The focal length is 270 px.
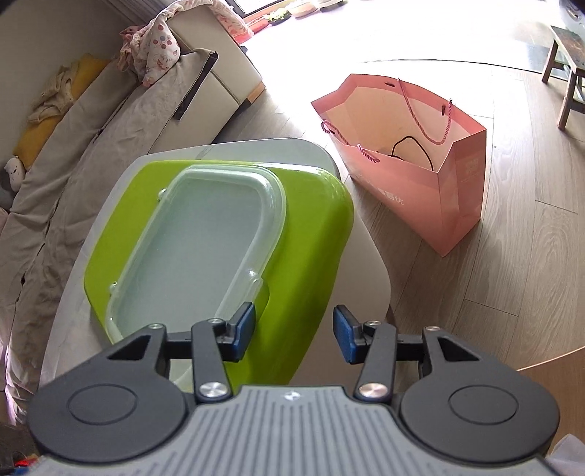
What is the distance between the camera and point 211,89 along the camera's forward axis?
100.9cm

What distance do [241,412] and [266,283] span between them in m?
0.121

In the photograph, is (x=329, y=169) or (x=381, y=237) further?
(x=381, y=237)

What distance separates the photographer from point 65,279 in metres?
0.734

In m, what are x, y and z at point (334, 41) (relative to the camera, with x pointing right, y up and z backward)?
(0.247, 1.253, -1.293)

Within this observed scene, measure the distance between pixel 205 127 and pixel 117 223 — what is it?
0.878 m

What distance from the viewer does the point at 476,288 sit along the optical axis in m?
0.440

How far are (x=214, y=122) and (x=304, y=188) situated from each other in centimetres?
109.0

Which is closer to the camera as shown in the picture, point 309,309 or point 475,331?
point 309,309

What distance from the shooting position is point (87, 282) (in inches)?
12.33

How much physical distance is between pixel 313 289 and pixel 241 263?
0.055 meters

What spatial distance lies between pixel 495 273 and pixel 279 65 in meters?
1.561

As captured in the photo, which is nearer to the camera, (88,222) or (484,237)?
(484,237)

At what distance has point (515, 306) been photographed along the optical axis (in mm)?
388

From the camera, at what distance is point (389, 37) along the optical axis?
1079mm

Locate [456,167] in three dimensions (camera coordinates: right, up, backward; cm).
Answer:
(23.6, 11.6, -33.3)

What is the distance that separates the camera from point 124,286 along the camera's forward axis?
0.250 metres

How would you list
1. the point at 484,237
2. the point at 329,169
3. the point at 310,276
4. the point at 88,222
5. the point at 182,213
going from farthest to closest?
the point at 88,222
the point at 484,237
the point at 182,213
the point at 329,169
the point at 310,276

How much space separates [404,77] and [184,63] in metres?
0.891

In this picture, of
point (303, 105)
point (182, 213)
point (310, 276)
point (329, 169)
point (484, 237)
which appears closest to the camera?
point (310, 276)

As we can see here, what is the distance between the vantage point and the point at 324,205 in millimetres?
175

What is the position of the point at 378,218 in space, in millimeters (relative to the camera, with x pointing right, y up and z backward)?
(196, 68, -608)

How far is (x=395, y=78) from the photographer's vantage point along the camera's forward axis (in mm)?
424
